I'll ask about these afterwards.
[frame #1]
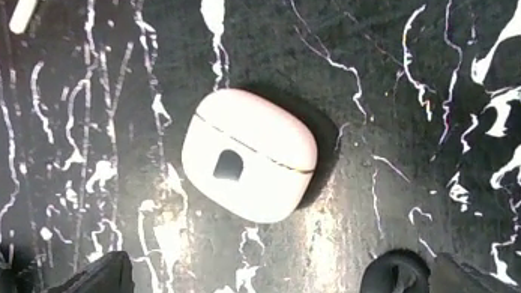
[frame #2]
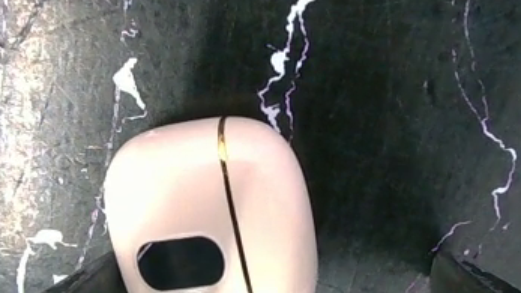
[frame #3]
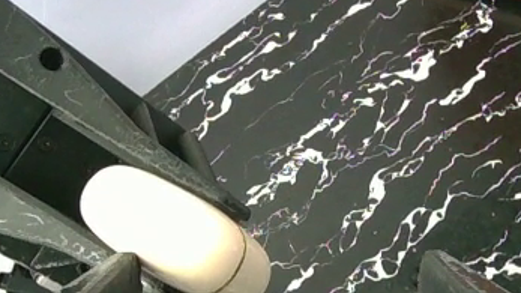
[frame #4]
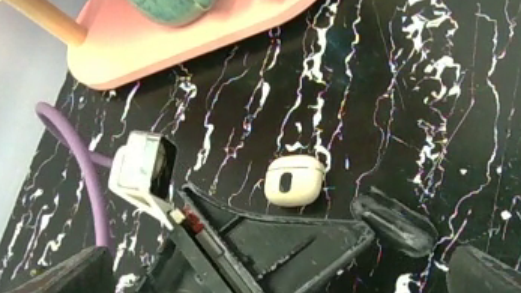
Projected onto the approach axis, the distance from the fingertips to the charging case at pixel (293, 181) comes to 24.9 cm.
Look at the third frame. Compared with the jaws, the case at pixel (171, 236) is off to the left.
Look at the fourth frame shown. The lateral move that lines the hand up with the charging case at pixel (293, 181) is 1.1 cm to the right.
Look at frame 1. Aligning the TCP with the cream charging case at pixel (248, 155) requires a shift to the left.
